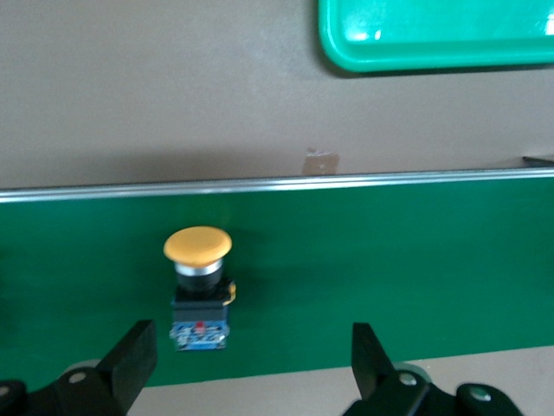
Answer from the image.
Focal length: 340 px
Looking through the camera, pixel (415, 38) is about twenty-six centimetres away.
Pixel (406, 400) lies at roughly nine centimetres from the camera.
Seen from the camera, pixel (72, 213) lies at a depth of twenty-one centimetres.
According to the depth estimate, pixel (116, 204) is twenty-one centimetres from the camera.
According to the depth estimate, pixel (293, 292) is twenty-four centimetres from the camera.
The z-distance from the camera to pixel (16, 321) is twenty-two centimetres.
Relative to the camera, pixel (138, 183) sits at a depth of twenty-seven centimetres.
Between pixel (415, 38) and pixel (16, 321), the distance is thirty-six centimetres.
